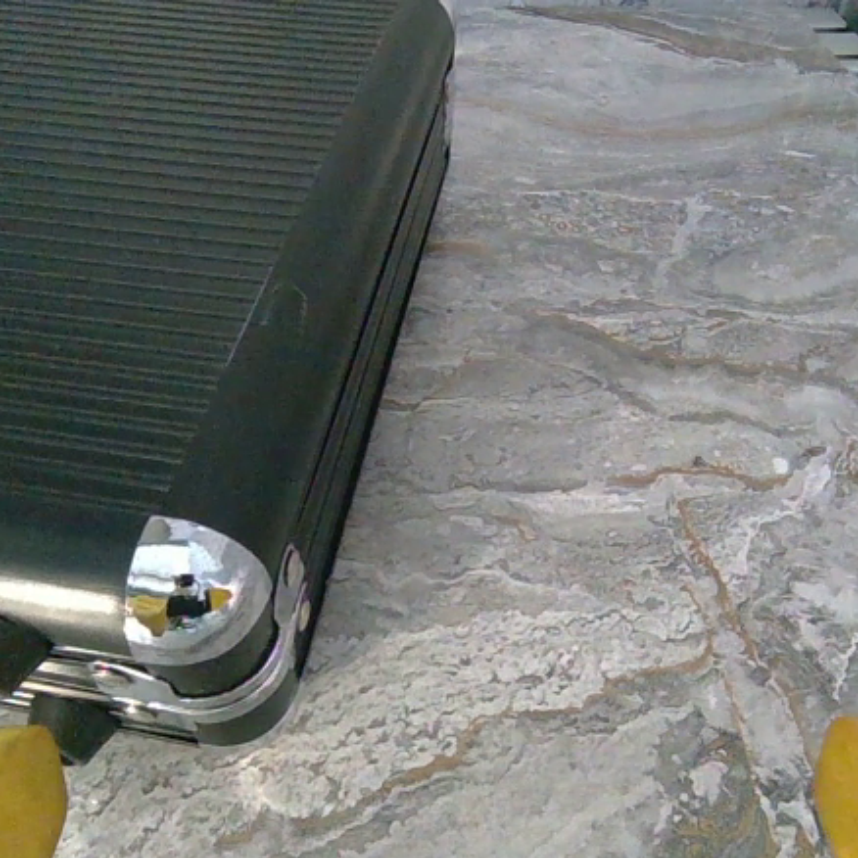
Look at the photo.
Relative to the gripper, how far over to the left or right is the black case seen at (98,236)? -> From here, 6.3 cm left.
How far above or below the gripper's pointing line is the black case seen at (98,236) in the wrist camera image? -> Estimate: 5.1 cm up.
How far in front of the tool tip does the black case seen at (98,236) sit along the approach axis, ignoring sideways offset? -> Still 7.8 cm.
